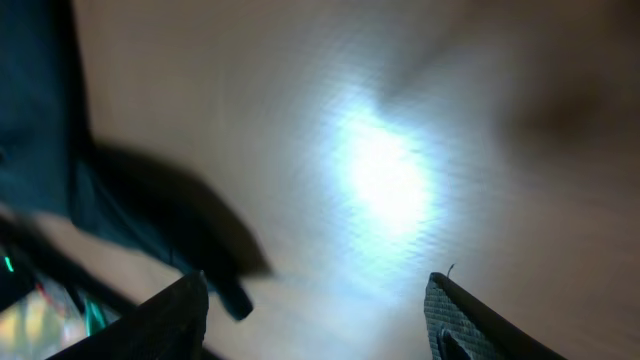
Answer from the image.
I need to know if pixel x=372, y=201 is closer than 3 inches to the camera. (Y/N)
N
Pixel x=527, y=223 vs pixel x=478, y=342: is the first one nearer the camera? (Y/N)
N
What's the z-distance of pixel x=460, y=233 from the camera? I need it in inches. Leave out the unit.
5.3
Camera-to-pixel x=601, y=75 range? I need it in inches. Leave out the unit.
3.5
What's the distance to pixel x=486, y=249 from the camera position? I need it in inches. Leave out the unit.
5.2
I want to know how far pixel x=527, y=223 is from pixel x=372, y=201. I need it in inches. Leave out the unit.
2.3
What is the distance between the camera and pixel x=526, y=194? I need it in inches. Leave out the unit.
4.5
